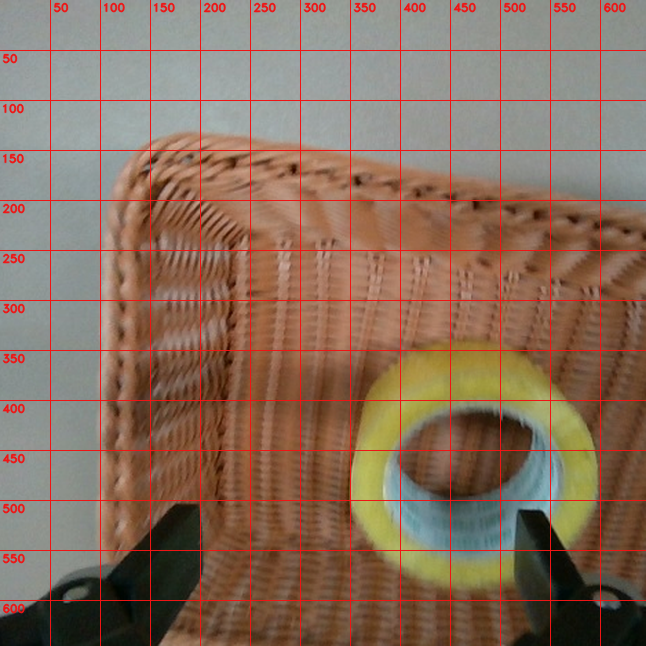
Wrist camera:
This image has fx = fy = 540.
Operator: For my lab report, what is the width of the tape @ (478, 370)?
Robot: 11.1 centimeters
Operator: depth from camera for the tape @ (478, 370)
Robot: 23.7 centimeters
